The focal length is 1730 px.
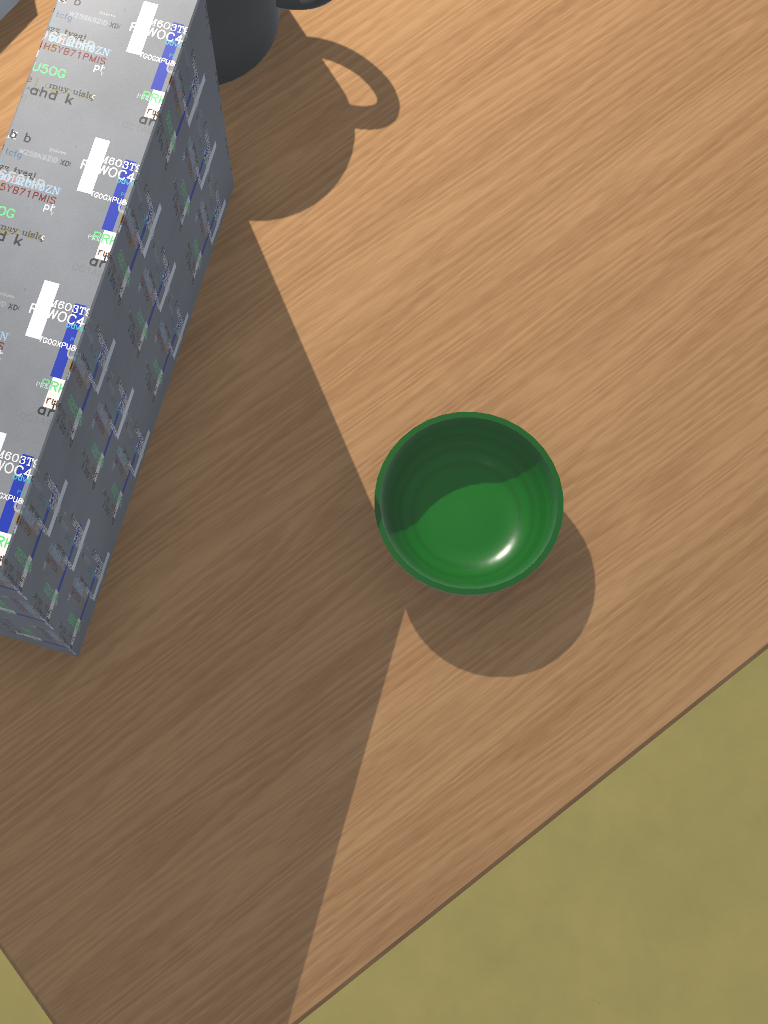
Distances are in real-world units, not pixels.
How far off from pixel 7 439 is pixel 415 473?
0.25 metres

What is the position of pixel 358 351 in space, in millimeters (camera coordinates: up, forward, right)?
(83, 898, -13)

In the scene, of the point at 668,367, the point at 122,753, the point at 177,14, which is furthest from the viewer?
the point at 668,367

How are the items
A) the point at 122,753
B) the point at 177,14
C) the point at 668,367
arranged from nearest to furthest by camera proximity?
the point at 177,14, the point at 122,753, the point at 668,367

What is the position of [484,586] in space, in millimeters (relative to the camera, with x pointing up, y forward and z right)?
(-36, 848, 49)

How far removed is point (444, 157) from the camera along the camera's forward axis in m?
0.93

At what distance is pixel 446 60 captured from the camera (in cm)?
94.2

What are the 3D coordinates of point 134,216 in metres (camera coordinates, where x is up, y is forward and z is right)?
(0.123, 0.723, -0.104)

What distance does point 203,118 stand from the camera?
0.80m

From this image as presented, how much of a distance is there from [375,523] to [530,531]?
0.256ft

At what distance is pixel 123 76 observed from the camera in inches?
28.42

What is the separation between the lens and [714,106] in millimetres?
938

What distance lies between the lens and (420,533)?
0.87 metres

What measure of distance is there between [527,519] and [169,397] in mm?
194

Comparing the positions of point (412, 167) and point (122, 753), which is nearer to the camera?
point (122, 753)

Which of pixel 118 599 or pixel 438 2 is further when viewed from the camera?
pixel 438 2

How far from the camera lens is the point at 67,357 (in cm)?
69.0

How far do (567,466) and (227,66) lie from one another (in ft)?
0.92

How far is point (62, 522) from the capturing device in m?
0.74

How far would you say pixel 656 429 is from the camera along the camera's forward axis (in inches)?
35.06

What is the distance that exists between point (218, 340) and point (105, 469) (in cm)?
12.8

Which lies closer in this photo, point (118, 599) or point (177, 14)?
point (177, 14)

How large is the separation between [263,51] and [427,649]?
1.104ft
